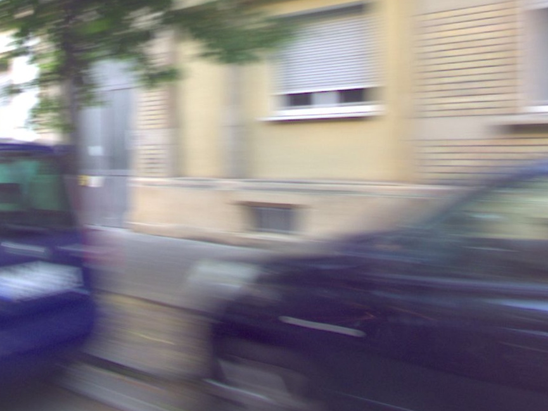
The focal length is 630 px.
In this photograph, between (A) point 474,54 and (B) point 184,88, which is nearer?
(A) point 474,54

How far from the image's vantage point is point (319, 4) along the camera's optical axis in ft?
28.2

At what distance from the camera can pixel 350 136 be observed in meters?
8.47

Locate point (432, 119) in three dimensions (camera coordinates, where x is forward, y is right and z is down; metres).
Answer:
(7.75, 1.78, -0.99)

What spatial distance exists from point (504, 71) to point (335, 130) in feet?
6.98

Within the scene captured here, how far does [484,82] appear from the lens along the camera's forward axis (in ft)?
24.4

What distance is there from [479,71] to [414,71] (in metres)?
0.80

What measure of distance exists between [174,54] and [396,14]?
354 cm

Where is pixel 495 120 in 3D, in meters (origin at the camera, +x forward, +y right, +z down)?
(7.45, 2.36, -0.93)

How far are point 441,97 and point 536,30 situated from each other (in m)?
1.13

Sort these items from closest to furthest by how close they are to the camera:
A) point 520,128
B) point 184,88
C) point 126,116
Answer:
point 520,128, point 184,88, point 126,116

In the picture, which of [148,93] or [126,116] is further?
[126,116]

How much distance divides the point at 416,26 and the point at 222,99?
298cm

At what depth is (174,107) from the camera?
32.5ft

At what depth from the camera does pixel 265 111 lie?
30.0 ft

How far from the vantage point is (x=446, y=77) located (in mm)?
7661

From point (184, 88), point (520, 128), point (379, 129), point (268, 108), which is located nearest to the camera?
point (520, 128)

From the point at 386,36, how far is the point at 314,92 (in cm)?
126

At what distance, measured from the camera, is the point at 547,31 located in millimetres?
7446

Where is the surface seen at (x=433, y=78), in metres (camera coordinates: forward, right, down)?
(7.73, 1.80, -1.45)

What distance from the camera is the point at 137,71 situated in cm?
828

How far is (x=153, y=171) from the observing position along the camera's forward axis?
10165mm
